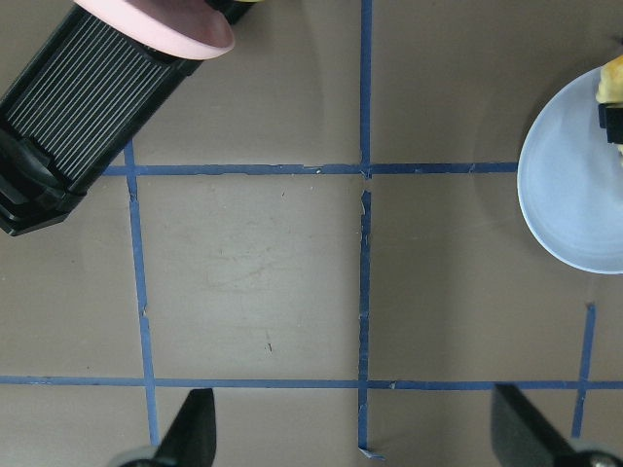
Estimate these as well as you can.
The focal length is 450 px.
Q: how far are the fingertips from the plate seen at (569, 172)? ~38.9 cm
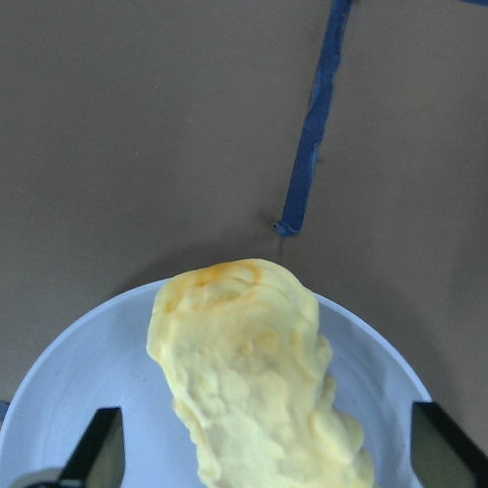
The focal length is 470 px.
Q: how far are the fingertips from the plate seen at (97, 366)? ~9.2 cm
